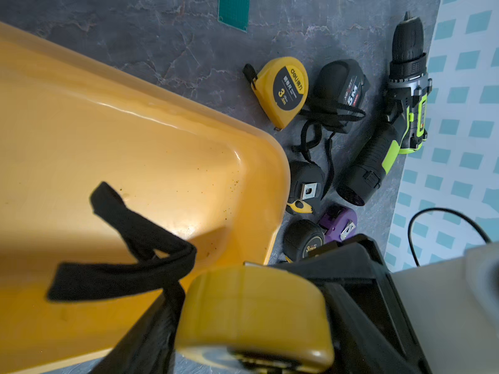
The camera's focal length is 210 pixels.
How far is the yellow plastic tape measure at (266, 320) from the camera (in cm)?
7.4
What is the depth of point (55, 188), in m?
0.152
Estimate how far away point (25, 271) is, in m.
0.154
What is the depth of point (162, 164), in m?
0.189
